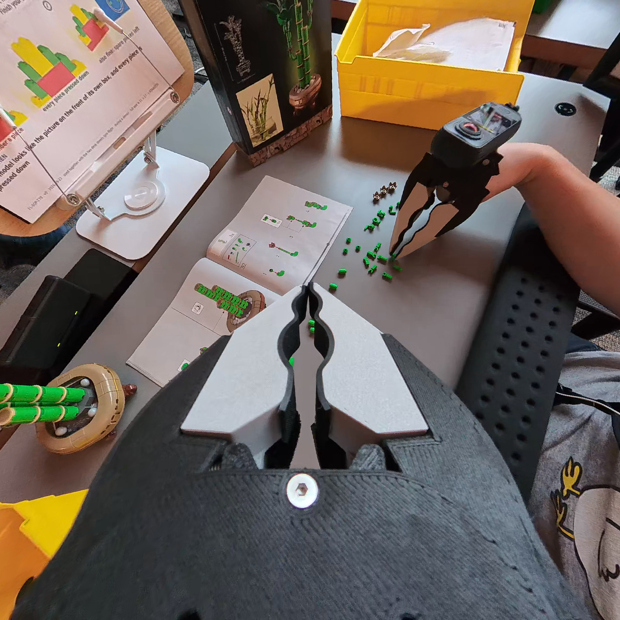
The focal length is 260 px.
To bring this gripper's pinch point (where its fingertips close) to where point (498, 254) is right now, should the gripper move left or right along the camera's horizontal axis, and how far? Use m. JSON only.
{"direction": "right", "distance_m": 0.283}

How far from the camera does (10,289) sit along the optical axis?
4.236 ft

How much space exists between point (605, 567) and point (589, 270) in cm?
30.9

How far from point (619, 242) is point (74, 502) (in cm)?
68.7

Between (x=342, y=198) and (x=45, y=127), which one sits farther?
(x=342, y=198)

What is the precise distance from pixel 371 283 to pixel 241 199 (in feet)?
0.899

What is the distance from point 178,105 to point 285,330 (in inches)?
17.05

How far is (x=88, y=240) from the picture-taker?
1.501 feet

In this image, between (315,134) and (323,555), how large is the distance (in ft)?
1.951

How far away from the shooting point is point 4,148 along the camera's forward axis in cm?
26.4

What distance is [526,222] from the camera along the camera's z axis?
1.255 ft

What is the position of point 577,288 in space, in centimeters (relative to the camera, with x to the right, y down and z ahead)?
(35.5, -2.8, 34.5)

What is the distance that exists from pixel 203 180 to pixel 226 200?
6.3 cm

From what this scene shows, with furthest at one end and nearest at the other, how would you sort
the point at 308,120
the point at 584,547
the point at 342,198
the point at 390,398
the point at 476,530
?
the point at 308,120
the point at 342,198
the point at 584,547
the point at 390,398
the point at 476,530

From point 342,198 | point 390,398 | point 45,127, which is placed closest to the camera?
point 390,398

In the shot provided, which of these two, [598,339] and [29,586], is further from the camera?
[598,339]

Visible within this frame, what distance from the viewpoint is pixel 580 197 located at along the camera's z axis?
31.3cm

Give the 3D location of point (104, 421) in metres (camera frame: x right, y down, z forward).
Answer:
(-0.240, 0.131, 0.305)

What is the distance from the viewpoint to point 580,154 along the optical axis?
1.431 feet

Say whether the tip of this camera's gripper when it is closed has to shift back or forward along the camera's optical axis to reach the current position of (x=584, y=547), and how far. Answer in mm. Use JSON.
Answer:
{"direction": "forward", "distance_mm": 96}

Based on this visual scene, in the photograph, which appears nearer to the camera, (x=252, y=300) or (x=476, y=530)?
(x=476, y=530)

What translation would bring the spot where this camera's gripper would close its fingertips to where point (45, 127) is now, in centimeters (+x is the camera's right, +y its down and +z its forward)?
(-28.4, -18.3, 12.7)

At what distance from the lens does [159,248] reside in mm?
440

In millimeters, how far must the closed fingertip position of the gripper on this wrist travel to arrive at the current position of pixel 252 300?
248

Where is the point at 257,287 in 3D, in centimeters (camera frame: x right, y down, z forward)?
(-8.0, -3.4, 39.5)

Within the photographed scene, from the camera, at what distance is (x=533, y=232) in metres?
0.375

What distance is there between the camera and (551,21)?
522 millimetres
